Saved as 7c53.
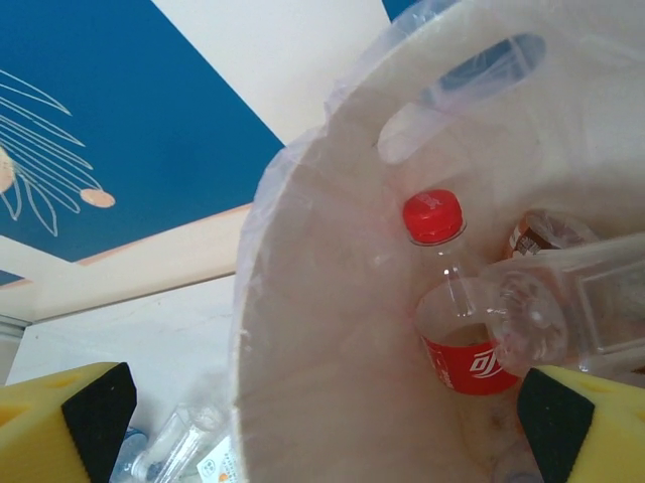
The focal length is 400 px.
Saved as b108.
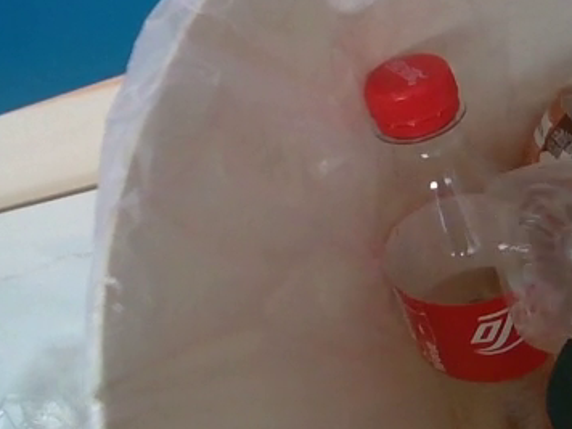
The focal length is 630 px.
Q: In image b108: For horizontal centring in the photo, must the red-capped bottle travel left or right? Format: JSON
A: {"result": "left"}
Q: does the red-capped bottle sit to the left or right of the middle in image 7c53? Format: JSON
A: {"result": "right"}
